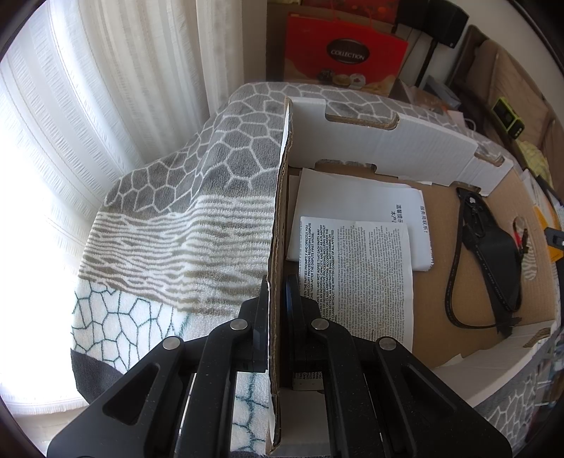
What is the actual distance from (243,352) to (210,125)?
0.903 feet

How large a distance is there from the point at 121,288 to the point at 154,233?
0.237 ft

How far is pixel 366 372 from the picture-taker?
2.47 inches

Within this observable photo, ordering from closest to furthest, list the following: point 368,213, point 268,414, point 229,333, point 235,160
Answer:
point 229,333 < point 268,414 < point 368,213 < point 235,160

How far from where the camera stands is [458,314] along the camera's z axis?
0.385 ft

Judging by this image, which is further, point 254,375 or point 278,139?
point 278,139

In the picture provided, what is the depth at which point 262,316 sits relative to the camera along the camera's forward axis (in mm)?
84

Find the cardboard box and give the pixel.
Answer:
(279, 226)

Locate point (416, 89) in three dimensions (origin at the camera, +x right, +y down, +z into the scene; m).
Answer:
(0.480, -0.485, 0.538)

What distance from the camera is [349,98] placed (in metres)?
0.229

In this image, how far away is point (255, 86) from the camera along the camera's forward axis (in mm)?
234

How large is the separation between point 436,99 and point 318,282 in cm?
87.0

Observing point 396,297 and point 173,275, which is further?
point 173,275

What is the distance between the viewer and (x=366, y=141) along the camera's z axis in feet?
0.467

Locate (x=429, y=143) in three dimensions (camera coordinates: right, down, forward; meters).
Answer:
(0.118, -0.066, 0.133)

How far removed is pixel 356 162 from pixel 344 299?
107 millimetres

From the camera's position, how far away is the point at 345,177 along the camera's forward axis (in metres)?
0.162

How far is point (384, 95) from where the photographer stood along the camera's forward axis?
519 millimetres

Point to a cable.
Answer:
(450, 286)
